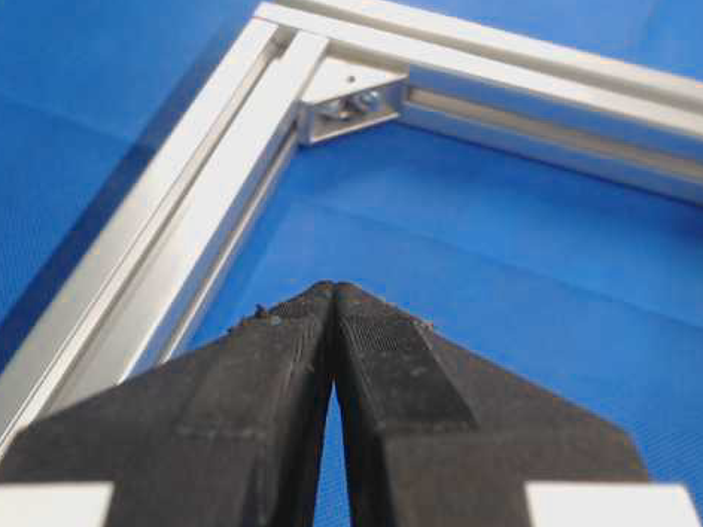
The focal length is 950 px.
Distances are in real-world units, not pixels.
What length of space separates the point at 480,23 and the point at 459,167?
0.091 m

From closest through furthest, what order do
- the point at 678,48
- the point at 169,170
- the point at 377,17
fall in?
the point at 169,170 → the point at 377,17 → the point at 678,48

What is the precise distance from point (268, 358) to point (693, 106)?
270 mm

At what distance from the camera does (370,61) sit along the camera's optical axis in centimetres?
34.5

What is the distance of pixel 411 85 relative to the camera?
13.69 inches

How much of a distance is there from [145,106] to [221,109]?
4.0 centimetres

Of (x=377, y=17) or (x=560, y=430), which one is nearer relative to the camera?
(x=560, y=430)

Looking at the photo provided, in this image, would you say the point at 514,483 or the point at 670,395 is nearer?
the point at 514,483

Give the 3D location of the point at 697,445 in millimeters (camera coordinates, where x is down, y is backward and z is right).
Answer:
(51, -269, 98)

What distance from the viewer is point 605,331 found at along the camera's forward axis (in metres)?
0.294

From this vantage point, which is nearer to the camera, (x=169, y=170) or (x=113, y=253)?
(x=113, y=253)

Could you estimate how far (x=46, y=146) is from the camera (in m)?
0.328

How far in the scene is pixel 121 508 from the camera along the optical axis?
0.222ft

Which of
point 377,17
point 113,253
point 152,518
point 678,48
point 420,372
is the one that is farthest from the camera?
point 678,48

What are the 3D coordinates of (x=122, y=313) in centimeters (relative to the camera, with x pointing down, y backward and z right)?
(1.4, -25.5, -6.2)

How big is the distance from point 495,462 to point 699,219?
282mm

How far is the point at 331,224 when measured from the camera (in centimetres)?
31.5

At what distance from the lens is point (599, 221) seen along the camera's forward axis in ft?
1.070

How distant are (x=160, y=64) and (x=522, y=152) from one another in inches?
5.55

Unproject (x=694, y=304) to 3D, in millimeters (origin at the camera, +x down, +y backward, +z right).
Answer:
(13, -305, 109)

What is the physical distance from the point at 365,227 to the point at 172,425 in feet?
0.781

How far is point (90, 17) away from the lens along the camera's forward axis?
0.379 meters

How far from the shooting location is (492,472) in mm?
72
